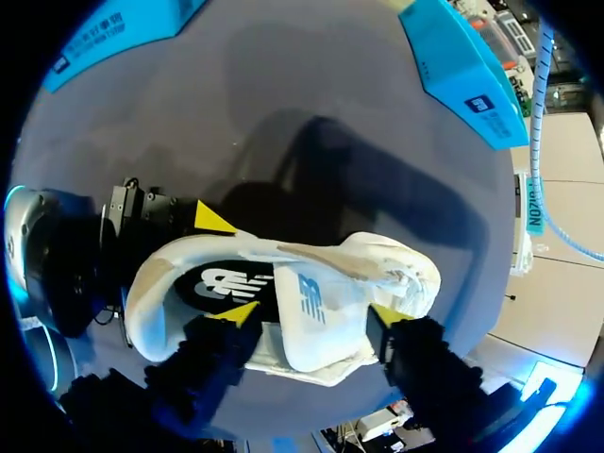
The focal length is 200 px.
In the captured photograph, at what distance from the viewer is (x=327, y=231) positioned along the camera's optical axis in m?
0.206

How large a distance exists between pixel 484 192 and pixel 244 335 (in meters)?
0.526

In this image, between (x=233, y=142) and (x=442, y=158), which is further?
(x=442, y=158)

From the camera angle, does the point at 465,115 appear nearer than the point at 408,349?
No

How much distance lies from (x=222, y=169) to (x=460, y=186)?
379 mm

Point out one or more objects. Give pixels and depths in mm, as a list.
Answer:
- raised white tongue (311, 327): 92 mm
- dark insole (226, 283): 136 mm

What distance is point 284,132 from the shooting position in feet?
0.596

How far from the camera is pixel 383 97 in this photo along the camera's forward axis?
0.720ft

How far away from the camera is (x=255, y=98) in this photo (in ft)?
0.547

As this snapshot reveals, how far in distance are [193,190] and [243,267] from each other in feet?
0.297

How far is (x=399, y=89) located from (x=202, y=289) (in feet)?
1.171

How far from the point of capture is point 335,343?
99 mm

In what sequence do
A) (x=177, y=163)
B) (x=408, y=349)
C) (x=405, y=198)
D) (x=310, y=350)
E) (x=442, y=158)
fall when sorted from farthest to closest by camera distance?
(x=442, y=158), (x=405, y=198), (x=177, y=163), (x=310, y=350), (x=408, y=349)

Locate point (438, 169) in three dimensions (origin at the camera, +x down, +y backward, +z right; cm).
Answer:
(-10.1, -26.5, 19.8)

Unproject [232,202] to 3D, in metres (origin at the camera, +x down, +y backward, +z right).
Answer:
(-0.028, -0.172, -0.077)

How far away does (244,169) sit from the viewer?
0.173 meters

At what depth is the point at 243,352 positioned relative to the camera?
0.247 feet

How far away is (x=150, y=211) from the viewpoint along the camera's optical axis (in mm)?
108
